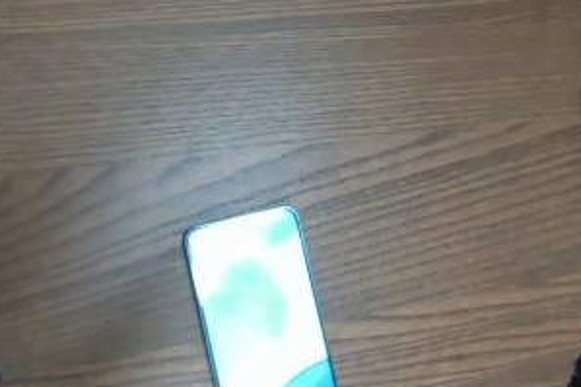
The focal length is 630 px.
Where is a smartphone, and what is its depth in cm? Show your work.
Position in the image: (253, 286)
Edges: (208, 355), (322, 331)
Apparent size = sqrt((322 - 208)^2 + (355 - 331)^2) = 116 px
Physical size ≈ 7.4 cm
Depth = focal length * physical size / apparent size = 630 * 7.4 / 116 = 40.2 cm
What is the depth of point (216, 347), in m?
0.393
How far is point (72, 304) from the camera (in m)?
0.383
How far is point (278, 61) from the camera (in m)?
0.444
